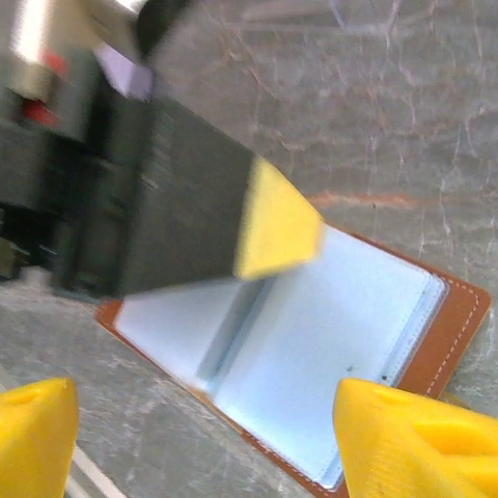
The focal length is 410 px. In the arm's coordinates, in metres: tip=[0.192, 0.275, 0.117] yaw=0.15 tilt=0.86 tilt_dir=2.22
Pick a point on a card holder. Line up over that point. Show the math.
Card holder: pixel (374, 315)
Spot straight below the gripper: (315, 380)
Offset right in the image: about 0.026 m
Offset up in the image: about 0.027 m
Image right, in the arm's axes = (cos(yaw), sin(yaw)) = (cos(0.15), sin(0.15)) = (0.989, 0.149)
Image up, in the arm's axes = (-sin(yaw), cos(yaw)) = (-0.149, 0.989)
Move = offset right * image right + offset up * image up = 0.026 * (0.989, 0.149) + 0.027 * (-0.149, 0.989) = (0.022, 0.031) m
Goal = tip + move = (0.192, 0.275) + (0.022, 0.031) = (0.214, 0.306) m
Distance to move = sqrt(0.022^2 + 0.031^2) = 0.038 m
Lined up before moving (within 0.02 m)? 0.038 >= 0.02, so no
